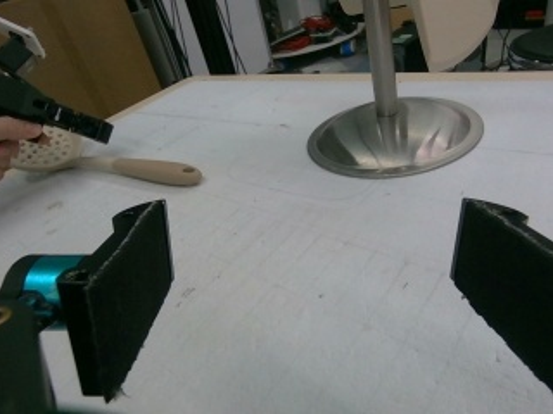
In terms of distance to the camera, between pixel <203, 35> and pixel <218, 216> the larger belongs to pixel <203, 35>.
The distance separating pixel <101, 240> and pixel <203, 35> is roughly 52.8 inches.
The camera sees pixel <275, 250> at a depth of 9.6 inches.
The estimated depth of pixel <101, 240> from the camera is 12.1 inches.
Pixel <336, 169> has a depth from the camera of 11.9 inches.
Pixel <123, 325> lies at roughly 2.9 inches from the camera.
